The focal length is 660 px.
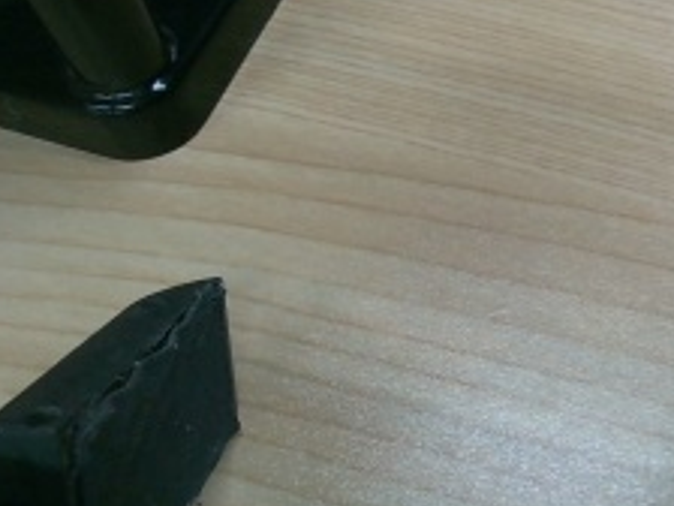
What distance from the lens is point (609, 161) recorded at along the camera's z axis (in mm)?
116

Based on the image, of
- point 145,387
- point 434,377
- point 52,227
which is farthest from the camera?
point 52,227

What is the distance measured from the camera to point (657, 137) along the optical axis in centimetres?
11.7

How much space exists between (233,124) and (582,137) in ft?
0.219

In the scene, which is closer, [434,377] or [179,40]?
[434,377]

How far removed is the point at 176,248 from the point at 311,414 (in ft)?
0.127

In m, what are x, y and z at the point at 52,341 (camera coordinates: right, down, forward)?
(-0.044, 0.014, 0.114)

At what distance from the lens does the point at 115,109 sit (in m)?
0.121

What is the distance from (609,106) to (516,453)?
0.071 m

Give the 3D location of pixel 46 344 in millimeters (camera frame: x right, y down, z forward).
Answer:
(-45, 15, 114)

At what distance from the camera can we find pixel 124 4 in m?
0.111

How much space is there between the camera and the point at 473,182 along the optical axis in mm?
118

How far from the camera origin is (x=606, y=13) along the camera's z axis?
5.31 inches

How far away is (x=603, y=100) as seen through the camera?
0.123m

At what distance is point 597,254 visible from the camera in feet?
0.352

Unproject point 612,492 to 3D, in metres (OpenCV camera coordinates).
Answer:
(0.040, 0.035, 0.089)

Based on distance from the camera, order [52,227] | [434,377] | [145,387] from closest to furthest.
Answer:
1. [145,387]
2. [434,377]
3. [52,227]

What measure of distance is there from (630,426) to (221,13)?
10.4cm

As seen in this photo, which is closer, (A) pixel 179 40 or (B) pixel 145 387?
(B) pixel 145 387

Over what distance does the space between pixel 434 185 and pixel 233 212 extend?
0.119 feet

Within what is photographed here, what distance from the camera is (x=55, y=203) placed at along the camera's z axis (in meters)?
0.127

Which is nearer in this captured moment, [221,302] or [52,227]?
[221,302]

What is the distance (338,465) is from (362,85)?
0.074 metres
